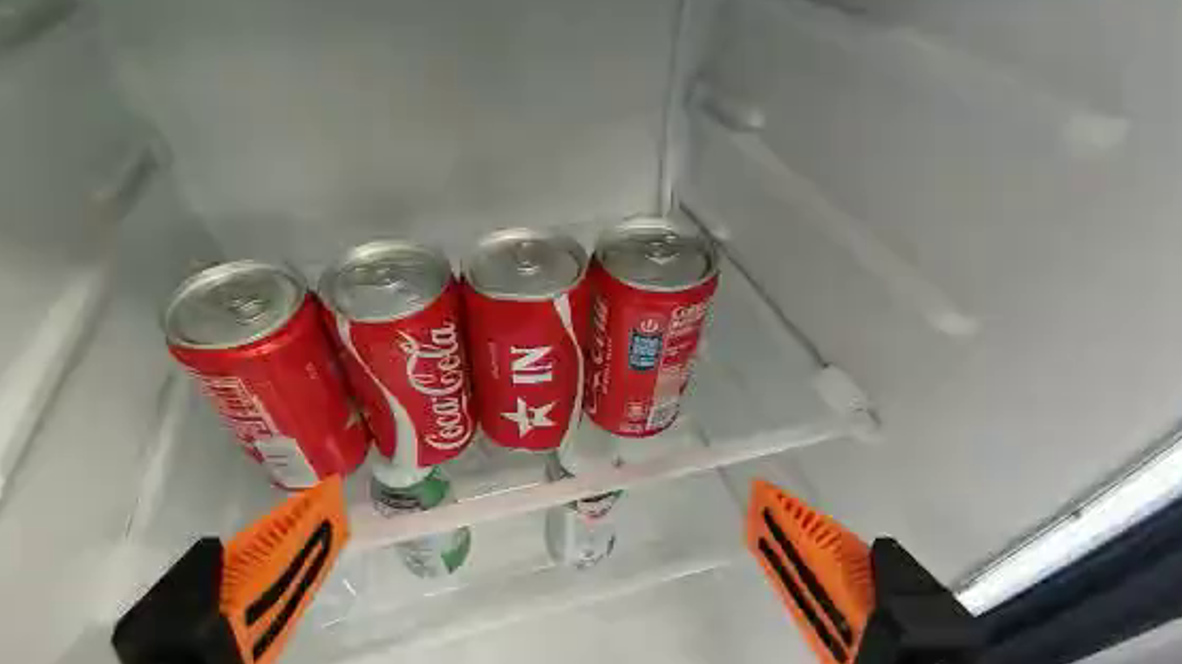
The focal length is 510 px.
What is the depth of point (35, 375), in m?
0.200
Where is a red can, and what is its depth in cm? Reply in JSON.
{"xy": [243, 320], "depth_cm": 19.2}
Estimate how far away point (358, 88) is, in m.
0.339
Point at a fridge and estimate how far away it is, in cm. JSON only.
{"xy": [901, 73], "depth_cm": 22.7}
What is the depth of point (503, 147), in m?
0.392
